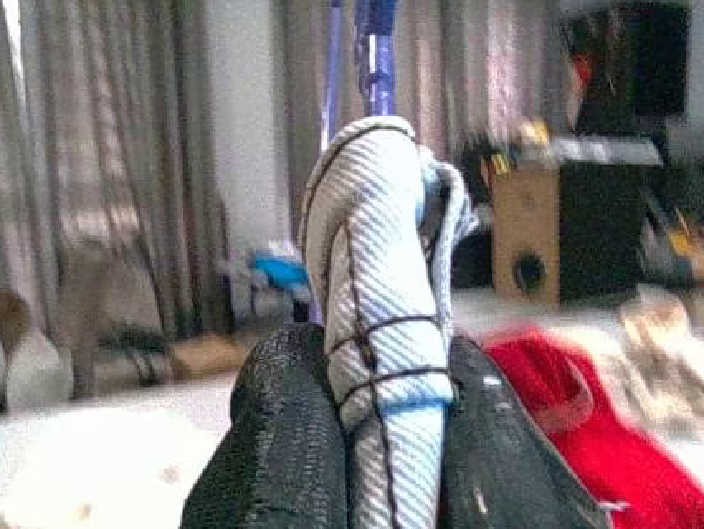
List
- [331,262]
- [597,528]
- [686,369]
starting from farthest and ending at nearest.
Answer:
[686,369], [331,262], [597,528]

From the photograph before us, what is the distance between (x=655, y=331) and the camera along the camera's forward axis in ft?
2.888

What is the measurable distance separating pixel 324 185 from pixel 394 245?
0.015m

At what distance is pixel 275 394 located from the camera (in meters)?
0.070

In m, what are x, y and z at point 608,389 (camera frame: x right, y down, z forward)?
(0.318, 0.155, 0.844)

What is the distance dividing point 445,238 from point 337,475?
34 millimetres

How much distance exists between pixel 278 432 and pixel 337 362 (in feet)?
0.035

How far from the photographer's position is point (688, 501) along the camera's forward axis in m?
0.586

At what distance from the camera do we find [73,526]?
0.468 metres

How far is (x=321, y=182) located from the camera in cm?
8.7

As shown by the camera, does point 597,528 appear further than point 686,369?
No

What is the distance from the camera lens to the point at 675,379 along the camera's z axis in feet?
2.856

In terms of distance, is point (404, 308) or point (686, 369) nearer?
point (404, 308)

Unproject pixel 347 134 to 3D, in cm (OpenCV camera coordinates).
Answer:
(-0.1, -1.6, 8.6)

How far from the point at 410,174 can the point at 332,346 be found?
0.93 inches

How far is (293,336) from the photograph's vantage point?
8.2 centimetres

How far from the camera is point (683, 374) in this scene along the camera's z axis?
86.4cm

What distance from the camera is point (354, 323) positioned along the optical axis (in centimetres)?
7.2

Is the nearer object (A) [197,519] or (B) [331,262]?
(A) [197,519]

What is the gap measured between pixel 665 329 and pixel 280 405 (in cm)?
91.1

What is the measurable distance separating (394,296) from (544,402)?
0.635 m

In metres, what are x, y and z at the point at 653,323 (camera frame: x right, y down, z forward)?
(0.396, 0.078, 0.905)

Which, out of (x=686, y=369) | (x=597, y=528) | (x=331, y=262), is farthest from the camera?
(x=686, y=369)
